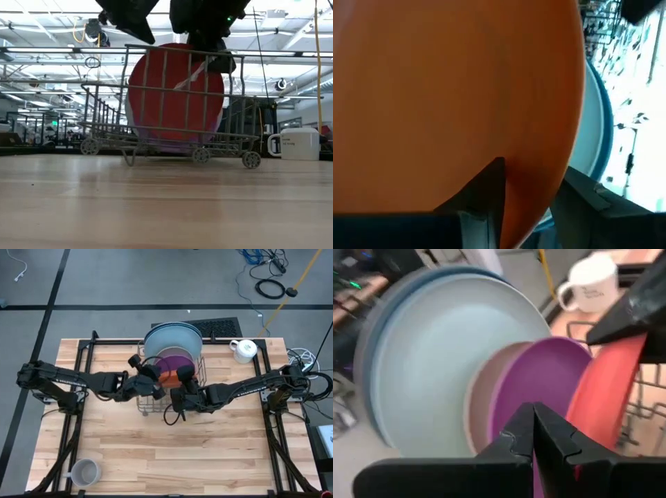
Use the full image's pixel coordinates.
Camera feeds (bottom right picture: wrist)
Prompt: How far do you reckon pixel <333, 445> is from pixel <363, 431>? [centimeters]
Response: 33.0 centimeters.

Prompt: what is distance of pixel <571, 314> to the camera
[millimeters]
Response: 557 millimeters.

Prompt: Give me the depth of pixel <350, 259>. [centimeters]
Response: 214.0 centimeters.

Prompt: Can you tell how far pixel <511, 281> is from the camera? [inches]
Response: 109.8 inches.

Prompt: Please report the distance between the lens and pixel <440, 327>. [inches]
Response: 11.2 inches.

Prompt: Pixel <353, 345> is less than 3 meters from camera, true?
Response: Yep.

